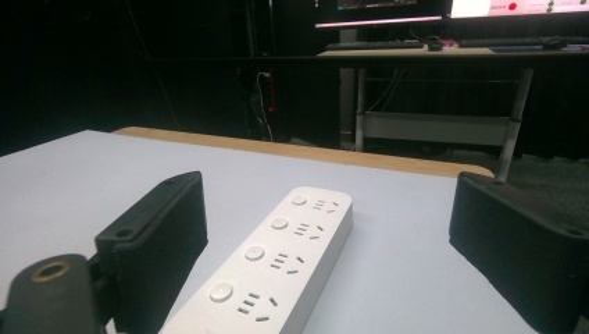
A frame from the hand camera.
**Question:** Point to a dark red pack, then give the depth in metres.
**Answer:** I can't spot any dark red pack.

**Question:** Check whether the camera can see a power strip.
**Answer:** Yes.

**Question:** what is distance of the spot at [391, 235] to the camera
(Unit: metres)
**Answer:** 0.30m from the camera.

